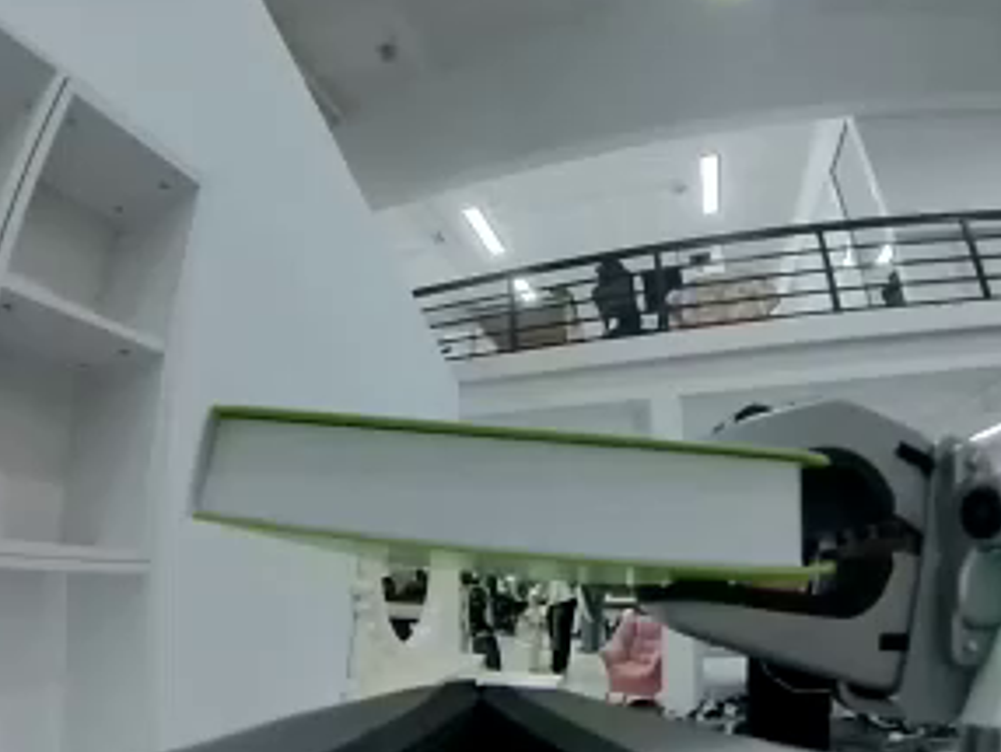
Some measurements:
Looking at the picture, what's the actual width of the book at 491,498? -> 3.0 centimetres
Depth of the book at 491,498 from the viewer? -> 11.5 centimetres
